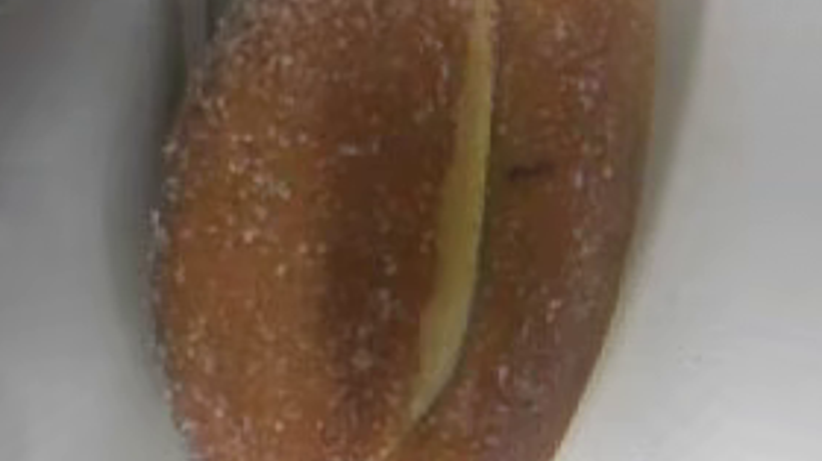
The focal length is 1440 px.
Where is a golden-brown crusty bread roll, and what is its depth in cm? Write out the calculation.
Pixel: (409, 145)
Endpoints: (167, 158), (632, 224)
Span in the image = √((632 - 167)² + (224 - 158)²) = 470 px
Physical span ≈ 6.3 cm
Distance from the camera = focal length · physical span / span in the image = 1440 · 6.3 / 470 = 19.3 cm
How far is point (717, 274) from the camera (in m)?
0.224
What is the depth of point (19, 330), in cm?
21.5
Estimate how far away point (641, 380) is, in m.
0.232
